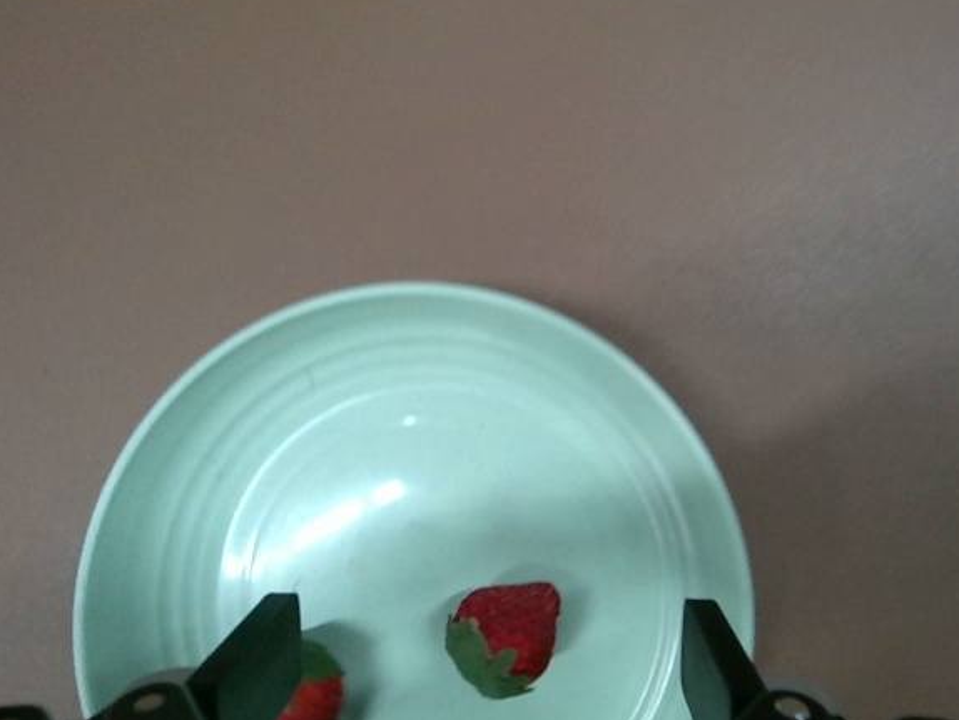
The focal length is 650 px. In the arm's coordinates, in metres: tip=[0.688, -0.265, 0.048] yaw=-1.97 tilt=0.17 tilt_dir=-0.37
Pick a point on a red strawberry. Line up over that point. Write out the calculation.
Red strawberry: at (503, 625)
Spot straight below the gripper: (498, 612)
Offset right in the picture ≈ 0.002 m
Offset up in the picture ≈ -0.004 m
Picture right, in the arm's axes = (cos(yaw), sin(yaw)) = (cos(-1.97), sin(-1.97)) = (-0.389, -0.921)
Picture up, in the arm's axes = (-sin(yaw), cos(yaw)) = (0.921, -0.389)
Move = offset right · picture right + offset up · picture up = 0.002 · (-0.389, -0.921) + (-0.004) · (0.921, -0.389) = (-0.004, 0.000) m
New position = tip + move = (0.688, -0.265) + (-0.004, 0.000) = (0.684, -0.265) m
Length of the move = √((-0.004)² + 0.000²) = 0.004 m
Lined up already (within 0.02 m)? 0.004 < 0.02, so yes
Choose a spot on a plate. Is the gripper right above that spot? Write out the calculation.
Plate: at (391, 448)
Spot straight below the gripper: (498, 612)
Offset right in the picture ≈ -0.035 m
Offset up in the picture ≈ 0.048 m
Picture right, in the arm's axes = (cos(yaw), sin(yaw)) = (cos(-1.97), sin(-1.97)) = (-0.389, -0.921)
Picture up, in the arm's axes = (-sin(yaw), cos(yaw)) = (0.921, -0.389)
Move = offset right · picture right + offset up · picture up = -0.035 · (-0.389, -0.921) + 0.048 · (0.921, -0.389) = (0.058, 0.014) m
New position = tip + move = (0.688, -0.265) + (0.058, 0.014) = (0.746, -0.251) m
Length of the move = √(0.058² + 0.014²) = 0.060 m
Lined up (within 0.02 m)? 0.060 ≥ 0.02, so no
